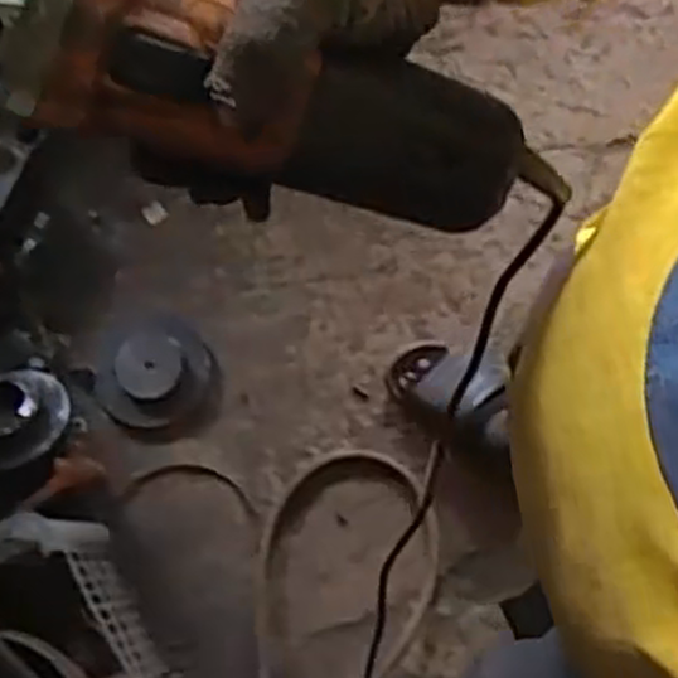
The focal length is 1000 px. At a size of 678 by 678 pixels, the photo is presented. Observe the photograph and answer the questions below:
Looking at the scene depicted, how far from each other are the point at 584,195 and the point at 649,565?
43.14 inches

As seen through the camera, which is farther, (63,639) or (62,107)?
(63,639)

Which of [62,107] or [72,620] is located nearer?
[62,107]

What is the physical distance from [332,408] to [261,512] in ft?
0.510

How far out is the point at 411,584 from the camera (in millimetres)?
1221

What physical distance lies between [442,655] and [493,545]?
0.150 meters

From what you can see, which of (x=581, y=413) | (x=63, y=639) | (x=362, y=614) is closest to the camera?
(x=581, y=413)

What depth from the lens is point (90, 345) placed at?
126.9cm

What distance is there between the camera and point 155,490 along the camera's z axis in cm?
125.0

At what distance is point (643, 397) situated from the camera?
280mm

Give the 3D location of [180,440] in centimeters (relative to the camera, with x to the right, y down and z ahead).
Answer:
(-19.8, 12.5, 126.1)

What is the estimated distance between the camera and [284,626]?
1222mm

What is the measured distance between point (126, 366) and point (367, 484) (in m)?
0.336

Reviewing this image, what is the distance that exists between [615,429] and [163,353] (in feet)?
3.323

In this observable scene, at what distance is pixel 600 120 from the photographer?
4.414 ft

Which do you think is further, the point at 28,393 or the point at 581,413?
the point at 28,393

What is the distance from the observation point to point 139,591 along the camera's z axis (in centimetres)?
122.9

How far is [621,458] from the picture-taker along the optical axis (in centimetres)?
29.0

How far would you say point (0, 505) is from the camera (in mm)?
1118

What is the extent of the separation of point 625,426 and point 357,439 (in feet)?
3.222

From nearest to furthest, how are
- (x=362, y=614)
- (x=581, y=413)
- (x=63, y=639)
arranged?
1. (x=581, y=413)
2. (x=63, y=639)
3. (x=362, y=614)

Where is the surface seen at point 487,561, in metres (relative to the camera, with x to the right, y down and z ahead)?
(0.182, 0.272, 1.266)

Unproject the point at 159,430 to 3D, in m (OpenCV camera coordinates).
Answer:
(-0.225, 0.112, 1.258)
